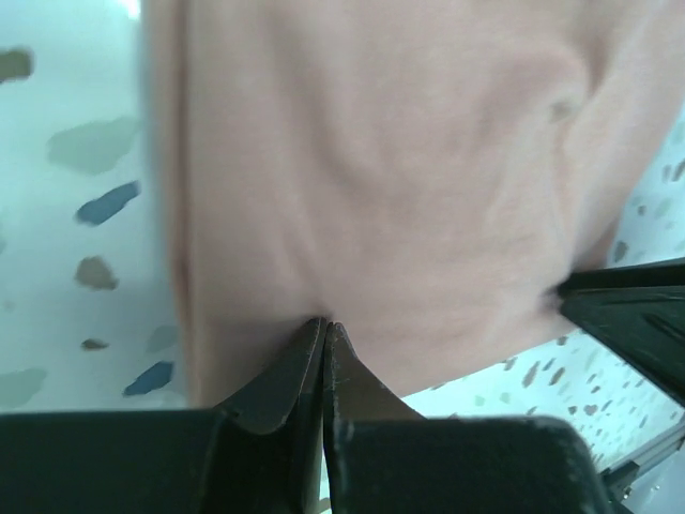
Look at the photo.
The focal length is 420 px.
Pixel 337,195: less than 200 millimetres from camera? yep
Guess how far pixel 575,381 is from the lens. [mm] 322 millimetres
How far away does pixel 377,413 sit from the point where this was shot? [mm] 73 millimetres
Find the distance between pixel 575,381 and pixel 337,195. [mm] 287 millimetres
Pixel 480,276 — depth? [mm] 186 millimetres
